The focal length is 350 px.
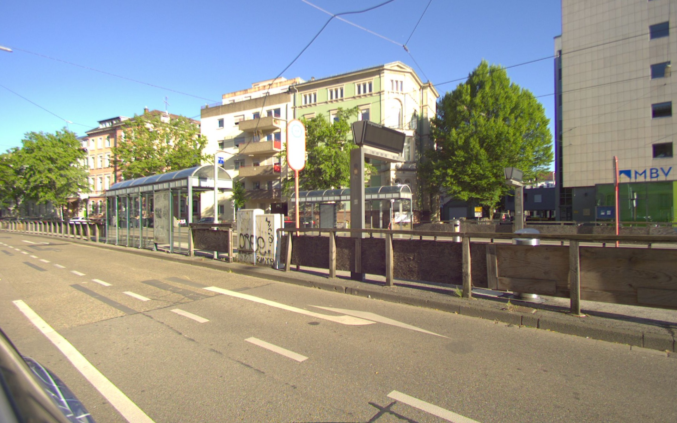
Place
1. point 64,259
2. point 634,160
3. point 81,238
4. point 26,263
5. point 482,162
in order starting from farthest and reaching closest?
1. point 634,160
2. point 482,162
3. point 81,238
4. point 64,259
5. point 26,263

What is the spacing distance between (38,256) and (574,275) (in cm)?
1692

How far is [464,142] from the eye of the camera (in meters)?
30.0

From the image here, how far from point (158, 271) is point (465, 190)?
88.1ft

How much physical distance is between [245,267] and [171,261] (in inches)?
135

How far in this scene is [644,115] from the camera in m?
29.9

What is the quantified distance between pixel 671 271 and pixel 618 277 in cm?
49

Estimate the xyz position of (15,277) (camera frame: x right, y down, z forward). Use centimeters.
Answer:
(-793, 163, 878)

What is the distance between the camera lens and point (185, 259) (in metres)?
10.7

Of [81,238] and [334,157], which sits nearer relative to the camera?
[81,238]

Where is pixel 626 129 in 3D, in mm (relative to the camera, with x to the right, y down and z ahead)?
(25626, -6910, 30775)

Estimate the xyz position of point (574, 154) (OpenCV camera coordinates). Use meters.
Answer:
(22.81, -5.08, 33.21)

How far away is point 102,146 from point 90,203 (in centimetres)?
998

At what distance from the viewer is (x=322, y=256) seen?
764 cm

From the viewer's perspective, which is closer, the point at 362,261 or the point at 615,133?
the point at 362,261

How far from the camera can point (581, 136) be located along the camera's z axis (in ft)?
108

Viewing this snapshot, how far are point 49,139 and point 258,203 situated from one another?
41.5m

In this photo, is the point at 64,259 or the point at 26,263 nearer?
the point at 26,263

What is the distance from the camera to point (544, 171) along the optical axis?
32823mm

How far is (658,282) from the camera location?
411 centimetres

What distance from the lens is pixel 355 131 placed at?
23.9 feet

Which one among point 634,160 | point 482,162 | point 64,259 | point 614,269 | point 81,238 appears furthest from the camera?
point 634,160

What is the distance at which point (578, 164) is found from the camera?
3299cm
